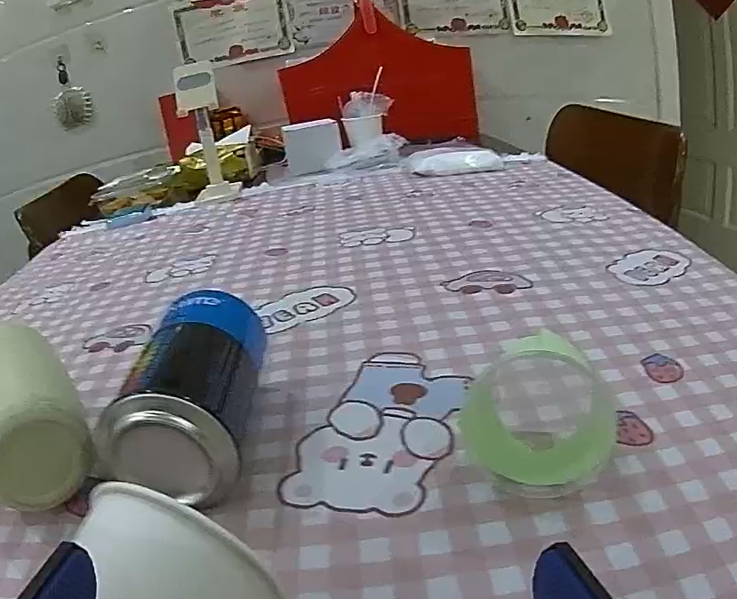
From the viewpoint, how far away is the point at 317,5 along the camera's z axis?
120.5cm

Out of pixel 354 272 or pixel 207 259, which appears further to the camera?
pixel 207 259

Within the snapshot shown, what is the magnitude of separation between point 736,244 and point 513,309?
7.118 ft

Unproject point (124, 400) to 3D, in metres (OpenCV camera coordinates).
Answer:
(-0.098, 0.038, 0.203)

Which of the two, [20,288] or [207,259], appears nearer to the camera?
[207,259]

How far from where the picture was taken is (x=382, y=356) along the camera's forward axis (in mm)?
336

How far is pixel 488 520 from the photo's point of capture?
0.677 feet

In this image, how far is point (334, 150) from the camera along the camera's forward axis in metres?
0.95

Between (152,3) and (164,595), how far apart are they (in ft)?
4.63

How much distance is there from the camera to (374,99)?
94.8 cm

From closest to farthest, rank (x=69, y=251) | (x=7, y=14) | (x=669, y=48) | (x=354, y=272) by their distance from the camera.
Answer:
(x=354, y=272)
(x=69, y=251)
(x=7, y=14)
(x=669, y=48)

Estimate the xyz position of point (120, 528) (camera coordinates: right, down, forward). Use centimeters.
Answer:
(-6.6, 6.0, 12.7)

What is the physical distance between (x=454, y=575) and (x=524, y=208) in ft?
1.61

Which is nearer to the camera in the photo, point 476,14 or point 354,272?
point 354,272

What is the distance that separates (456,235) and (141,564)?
45.6 cm

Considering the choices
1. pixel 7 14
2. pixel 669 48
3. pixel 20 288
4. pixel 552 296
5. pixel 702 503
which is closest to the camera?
pixel 702 503

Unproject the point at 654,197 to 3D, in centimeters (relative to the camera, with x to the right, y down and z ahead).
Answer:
(42.2, -16.5, 72.7)

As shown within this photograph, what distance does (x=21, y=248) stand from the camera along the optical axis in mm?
1367

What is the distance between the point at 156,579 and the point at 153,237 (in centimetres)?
65.2

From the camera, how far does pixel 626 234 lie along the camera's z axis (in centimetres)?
50.1

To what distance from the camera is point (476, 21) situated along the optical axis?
124.1 centimetres

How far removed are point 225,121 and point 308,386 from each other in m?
1.03

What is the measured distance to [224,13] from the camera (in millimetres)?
1192
